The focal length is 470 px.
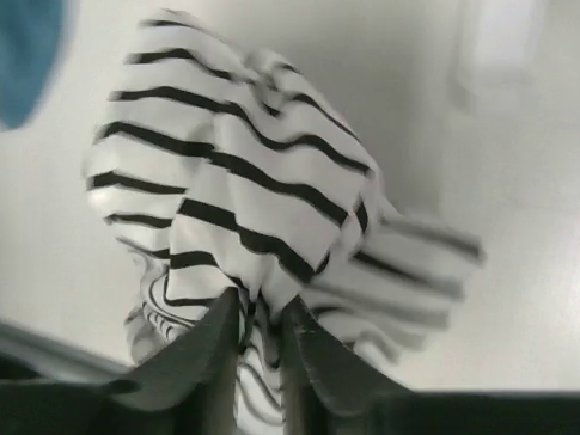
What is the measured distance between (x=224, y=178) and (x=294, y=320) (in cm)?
5.6

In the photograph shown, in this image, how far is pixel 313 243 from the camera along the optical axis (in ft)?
0.468

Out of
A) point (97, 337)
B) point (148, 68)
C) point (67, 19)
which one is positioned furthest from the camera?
point (97, 337)

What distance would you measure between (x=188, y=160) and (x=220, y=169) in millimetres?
20

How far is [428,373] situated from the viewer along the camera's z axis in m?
0.272

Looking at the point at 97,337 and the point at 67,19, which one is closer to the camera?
the point at 67,19

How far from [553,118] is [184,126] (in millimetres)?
174

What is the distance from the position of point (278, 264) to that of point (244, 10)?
0.643ft

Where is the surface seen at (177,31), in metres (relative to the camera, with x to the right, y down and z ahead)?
(-0.043, -0.071, 0.178)

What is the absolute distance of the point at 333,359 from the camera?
0.289ft

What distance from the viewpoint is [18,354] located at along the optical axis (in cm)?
42.1

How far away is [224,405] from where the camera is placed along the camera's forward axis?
0.078 meters

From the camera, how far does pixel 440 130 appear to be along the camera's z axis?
248mm

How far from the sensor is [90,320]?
1.227 feet

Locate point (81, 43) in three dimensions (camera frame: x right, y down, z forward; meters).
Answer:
(-0.148, -0.124, 0.328)

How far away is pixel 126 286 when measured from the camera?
1.154ft

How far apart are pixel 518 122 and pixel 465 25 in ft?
0.176

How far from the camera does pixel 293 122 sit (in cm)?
16.1

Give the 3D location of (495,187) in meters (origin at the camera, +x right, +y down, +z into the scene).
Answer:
(0.104, -0.015, 0.242)

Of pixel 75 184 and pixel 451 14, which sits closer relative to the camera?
pixel 451 14

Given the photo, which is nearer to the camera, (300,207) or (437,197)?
(300,207)

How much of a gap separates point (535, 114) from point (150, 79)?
179 millimetres

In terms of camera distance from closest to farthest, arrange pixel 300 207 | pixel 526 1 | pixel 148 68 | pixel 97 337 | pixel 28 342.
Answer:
pixel 300 207, pixel 148 68, pixel 526 1, pixel 97 337, pixel 28 342
